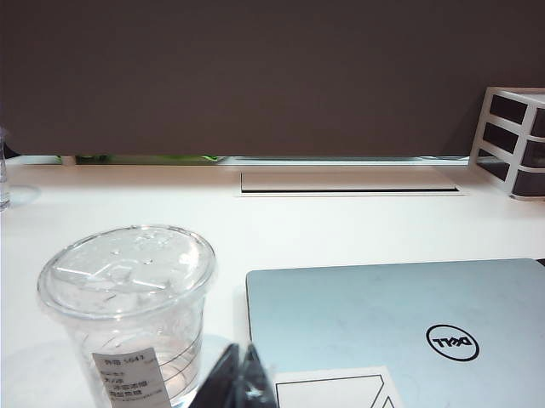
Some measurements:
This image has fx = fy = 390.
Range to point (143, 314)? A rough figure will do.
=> about 19 cm
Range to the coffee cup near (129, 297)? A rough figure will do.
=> about 20 cm
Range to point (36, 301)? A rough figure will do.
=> about 37 cm
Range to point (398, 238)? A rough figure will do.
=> about 51 cm
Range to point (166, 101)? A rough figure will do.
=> about 67 cm
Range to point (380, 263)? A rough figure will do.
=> about 45 cm
